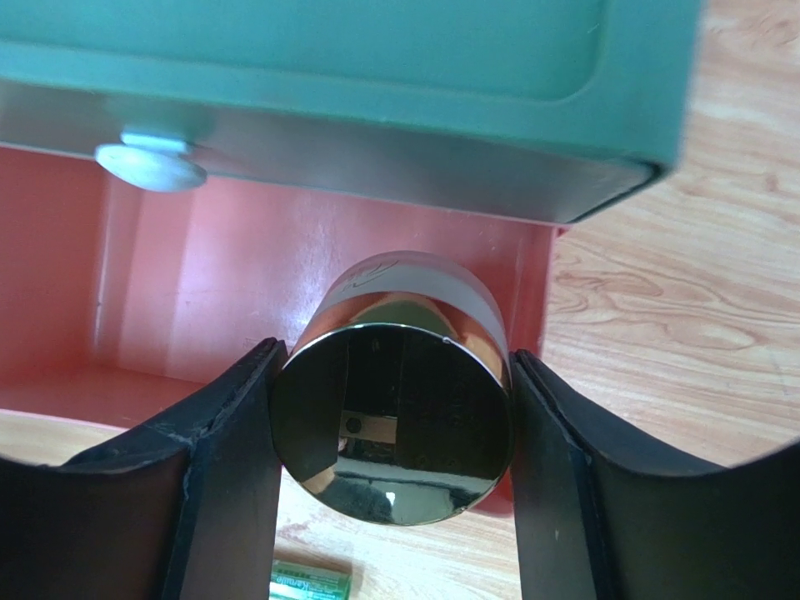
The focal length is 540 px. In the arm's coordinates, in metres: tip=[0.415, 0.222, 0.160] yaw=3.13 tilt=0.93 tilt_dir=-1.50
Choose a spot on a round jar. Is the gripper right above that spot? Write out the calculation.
Round jar: pixel (398, 412)
Where the gripper would land: (399, 360)
Gap right in the picture ≈ 0.004 m
Gap up in the picture ≈ -0.009 m
Picture right, in the arm's axes = (cos(yaw), sin(yaw)) = (cos(3.13), sin(3.13)) = (-1.000, 0.012)
Picture up, in the arm's axes = (-sin(yaw), cos(yaw)) = (-0.012, -1.000)
Move = gap right × picture right + gap up × picture up = 0.004 × (-1.000, 0.012) + (-0.009) × (-0.012, -1.000) = (-0.004, 0.009) m
Goal = tip + move = (0.415, 0.222) + (-0.004, 0.009) = (0.411, 0.231) m
Length of the move = √((-0.004)² + 0.009²) = 0.010 m
Lined up (within 0.02 m)? 0.010 < 0.02, so yes
